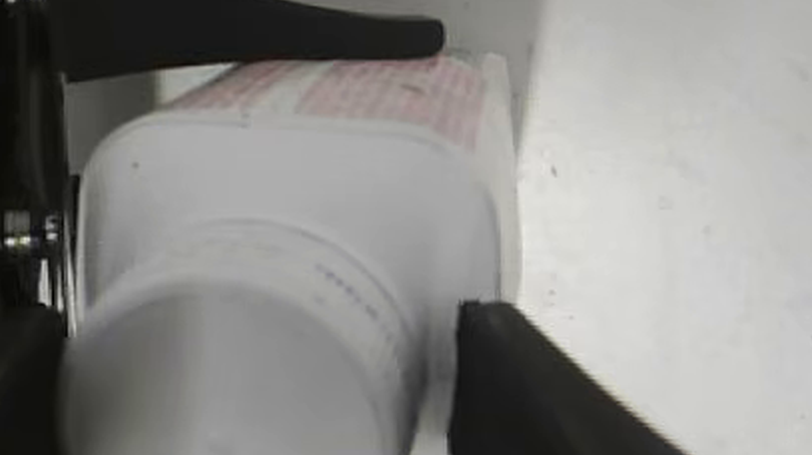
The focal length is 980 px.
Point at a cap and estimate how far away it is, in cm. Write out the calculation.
Location: (240, 420)
Endpoints: (65, 363), (407, 449)
Apparent span = sqrt((407 - 65)^2 + (449 - 363)^2) = 353 px
Real span ≈ 3.5 cm
Distance from the camera = focal length * real span / apparent span = 980 * 3.5 / 353 = 9.7 cm
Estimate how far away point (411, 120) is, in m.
0.12
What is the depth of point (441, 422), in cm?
11.6
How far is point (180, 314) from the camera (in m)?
0.09
